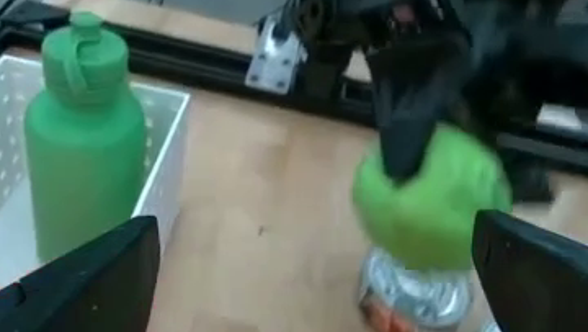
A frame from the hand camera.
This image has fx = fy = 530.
Which is closest to the camera between the spot at pixel (x=500, y=254) and the spot at pixel (x=253, y=252)?
[a] the spot at pixel (x=500, y=254) [b] the spot at pixel (x=253, y=252)
Answer: a
what depth is the spot at pixel (x=262, y=287) at
[a] 88.3 centimeters [b] 41.3 centimeters [c] 9.0 centimeters [d] 19.3 centimeters
Answer: b
Which would the camera see as farther away: the spot at pixel (x=317, y=64) or the spot at pixel (x=131, y=141)?
[a] the spot at pixel (x=317, y=64) [b] the spot at pixel (x=131, y=141)
Answer: a
